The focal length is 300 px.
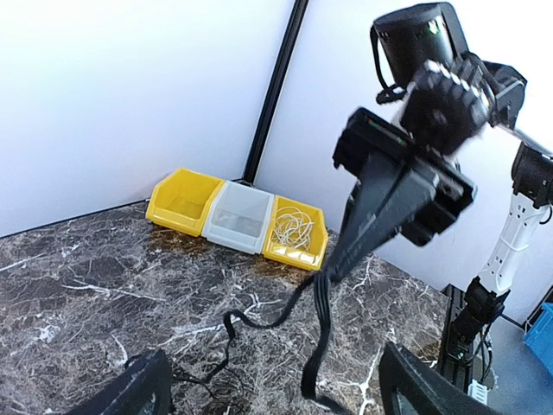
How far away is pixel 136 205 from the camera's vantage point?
2.080ft

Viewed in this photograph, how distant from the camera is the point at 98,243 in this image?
1.579 feet

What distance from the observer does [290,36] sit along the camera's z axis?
0.820 metres

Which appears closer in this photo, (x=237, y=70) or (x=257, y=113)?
(x=237, y=70)

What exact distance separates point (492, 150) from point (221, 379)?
0.761 metres

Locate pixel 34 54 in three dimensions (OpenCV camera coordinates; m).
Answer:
(-0.385, -0.253, 0.334)

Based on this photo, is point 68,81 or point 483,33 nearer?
point 68,81

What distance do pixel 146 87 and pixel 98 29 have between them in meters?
0.172

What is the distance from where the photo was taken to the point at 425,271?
2.483 ft

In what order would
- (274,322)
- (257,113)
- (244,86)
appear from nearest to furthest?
(274,322)
(244,86)
(257,113)

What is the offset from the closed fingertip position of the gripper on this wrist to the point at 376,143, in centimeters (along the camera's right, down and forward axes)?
(6.4, -9.5, 8.2)

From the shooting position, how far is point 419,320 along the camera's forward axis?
0.541 metres

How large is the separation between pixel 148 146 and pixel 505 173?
874 millimetres

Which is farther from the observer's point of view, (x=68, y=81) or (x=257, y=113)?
(x=257, y=113)

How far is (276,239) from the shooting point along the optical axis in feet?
2.096

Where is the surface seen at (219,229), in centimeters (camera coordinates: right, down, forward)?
(-9.6, 4.0, 56.6)

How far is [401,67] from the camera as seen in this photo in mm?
196

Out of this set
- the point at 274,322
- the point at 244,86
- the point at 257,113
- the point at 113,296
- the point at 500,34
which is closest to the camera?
the point at 113,296

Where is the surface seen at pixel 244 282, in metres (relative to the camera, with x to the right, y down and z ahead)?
(-0.044, 0.131, 0.518)

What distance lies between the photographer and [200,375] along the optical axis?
0.328 m

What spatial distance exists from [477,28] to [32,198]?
1074 mm

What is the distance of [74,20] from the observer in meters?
0.357

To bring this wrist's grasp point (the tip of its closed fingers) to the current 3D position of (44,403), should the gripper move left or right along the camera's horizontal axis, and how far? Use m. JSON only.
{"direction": "left", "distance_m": 0.253}

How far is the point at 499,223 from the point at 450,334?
1.092 ft

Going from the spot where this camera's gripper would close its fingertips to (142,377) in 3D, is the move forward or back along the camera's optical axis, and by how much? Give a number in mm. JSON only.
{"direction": "back", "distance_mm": 21}

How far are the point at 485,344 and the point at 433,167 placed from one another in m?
0.572

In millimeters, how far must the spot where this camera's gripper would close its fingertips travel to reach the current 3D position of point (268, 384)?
306
